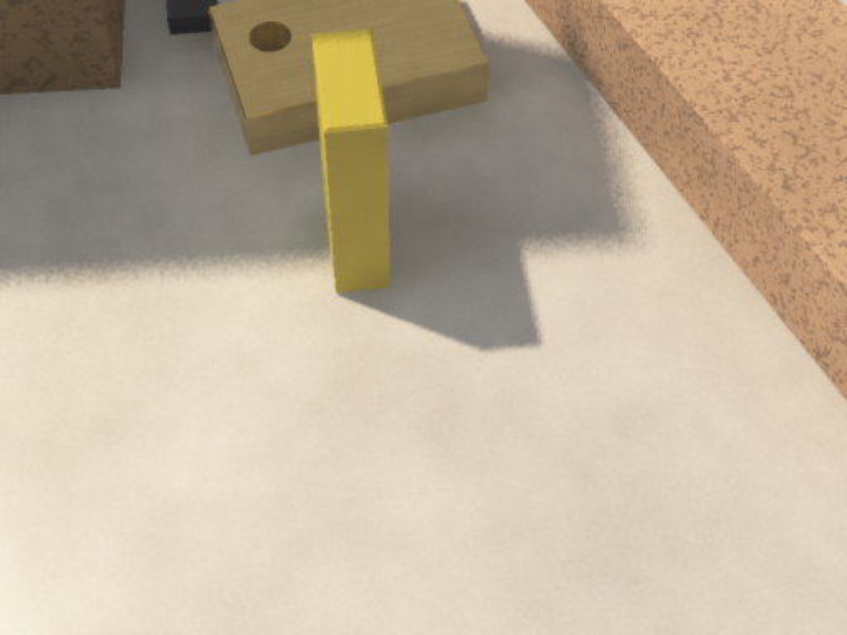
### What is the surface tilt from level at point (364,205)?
Approximately 90 deg

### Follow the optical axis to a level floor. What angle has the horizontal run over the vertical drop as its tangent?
Approximately 34 deg

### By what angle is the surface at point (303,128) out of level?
Approximately 90 deg

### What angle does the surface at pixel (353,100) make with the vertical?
Approximately 90 deg

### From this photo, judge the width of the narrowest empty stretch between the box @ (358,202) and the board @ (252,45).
Approximately 1in

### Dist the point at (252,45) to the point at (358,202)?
Approximately 4in

